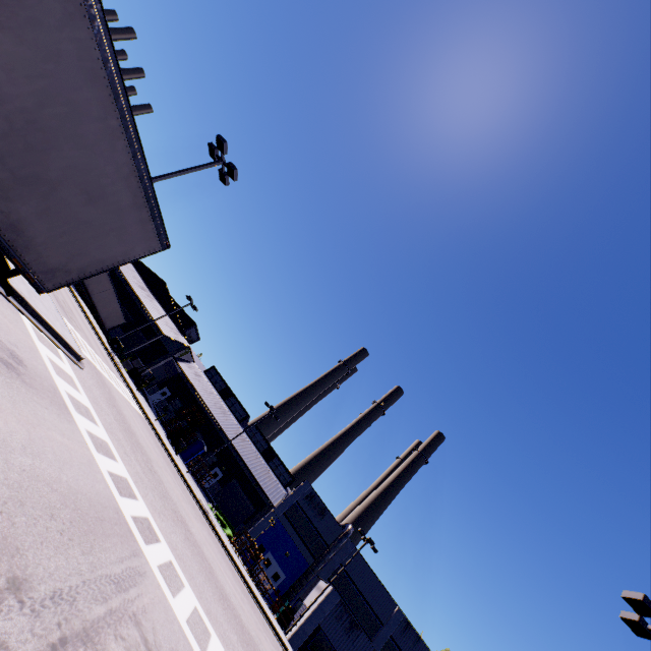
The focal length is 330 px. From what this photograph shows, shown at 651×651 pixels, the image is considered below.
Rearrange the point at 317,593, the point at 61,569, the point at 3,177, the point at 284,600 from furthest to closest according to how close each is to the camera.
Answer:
1. the point at 284,600
2. the point at 317,593
3. the point at 3,177
4. the point at 61,569

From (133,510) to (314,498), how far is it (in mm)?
33894

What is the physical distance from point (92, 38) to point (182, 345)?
151ft

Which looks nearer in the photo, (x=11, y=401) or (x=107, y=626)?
(x=107, y=626)

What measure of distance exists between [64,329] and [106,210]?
34.4 feet

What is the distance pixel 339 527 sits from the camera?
3784cm

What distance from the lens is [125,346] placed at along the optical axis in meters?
45.1

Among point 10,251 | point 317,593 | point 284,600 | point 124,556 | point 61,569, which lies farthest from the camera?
point 284,600

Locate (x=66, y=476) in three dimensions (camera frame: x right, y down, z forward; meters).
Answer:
(-4.96, 2.89, 6.23)

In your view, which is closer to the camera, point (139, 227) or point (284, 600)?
point (139, 227)

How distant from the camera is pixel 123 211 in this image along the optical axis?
6785 mm

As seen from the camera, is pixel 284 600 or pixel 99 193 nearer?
pixel 99 193

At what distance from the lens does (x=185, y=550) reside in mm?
12102

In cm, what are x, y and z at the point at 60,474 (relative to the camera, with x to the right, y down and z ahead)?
(-491, 276, 604)

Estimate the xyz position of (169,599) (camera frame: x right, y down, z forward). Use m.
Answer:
(-3.59, 6.31, 7.49)

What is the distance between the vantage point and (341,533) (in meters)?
36.8

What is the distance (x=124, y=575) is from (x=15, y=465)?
117 inches

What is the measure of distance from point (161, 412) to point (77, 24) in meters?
50.1

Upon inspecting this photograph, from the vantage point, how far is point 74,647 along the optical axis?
3727mm

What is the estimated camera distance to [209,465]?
4500 cm

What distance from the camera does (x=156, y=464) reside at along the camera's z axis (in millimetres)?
18016

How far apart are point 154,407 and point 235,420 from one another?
1134 cm

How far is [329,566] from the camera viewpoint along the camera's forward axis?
3559 cm
